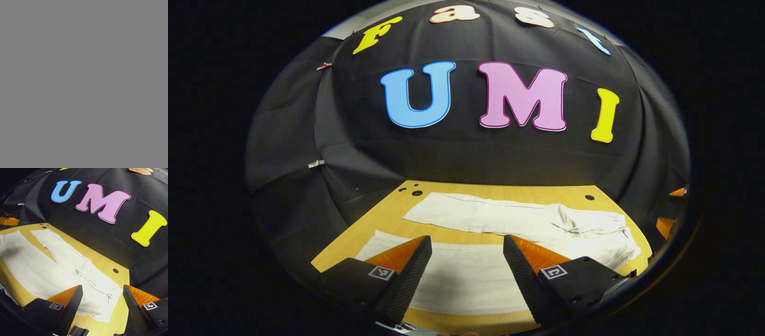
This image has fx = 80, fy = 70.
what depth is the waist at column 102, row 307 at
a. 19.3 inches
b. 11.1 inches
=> b.
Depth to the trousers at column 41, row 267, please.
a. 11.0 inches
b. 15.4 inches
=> b.
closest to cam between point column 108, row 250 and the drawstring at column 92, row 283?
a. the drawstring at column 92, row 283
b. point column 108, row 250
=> a.
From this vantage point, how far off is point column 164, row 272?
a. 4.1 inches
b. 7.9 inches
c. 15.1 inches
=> c.
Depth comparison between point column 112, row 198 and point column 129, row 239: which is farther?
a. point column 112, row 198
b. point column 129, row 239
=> b.
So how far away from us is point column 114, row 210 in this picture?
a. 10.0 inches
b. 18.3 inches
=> b.
